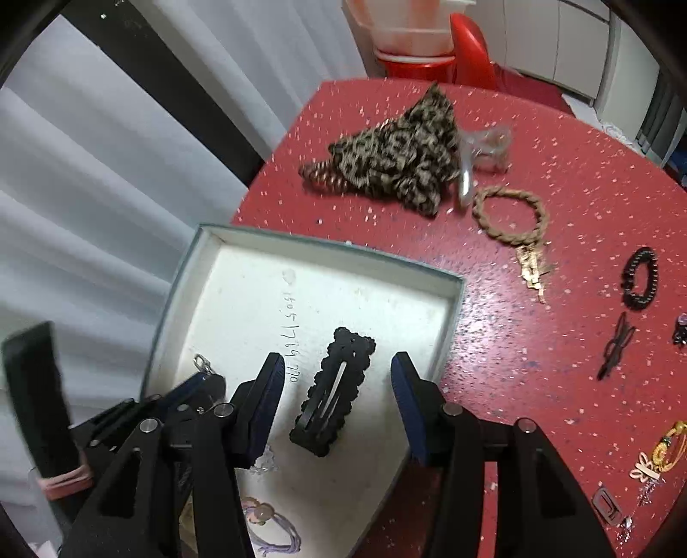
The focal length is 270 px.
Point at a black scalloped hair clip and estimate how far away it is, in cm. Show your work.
Position in the image: (333, 396)
Edge pixels: (313, 382), (354, 401)
Size in the image = √((354 - 313)² + (401 - 382)²) = 45 px
Actual size ≈ 2.8 cm
Depth = focal length × actual size / size in the image = 270 × 2.8 / 45 = 16.8 cm
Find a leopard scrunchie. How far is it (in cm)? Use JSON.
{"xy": [399, 159], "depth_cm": 16.0}
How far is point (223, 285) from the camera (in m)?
0.217
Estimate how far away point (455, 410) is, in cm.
7.5
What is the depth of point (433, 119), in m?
0.156
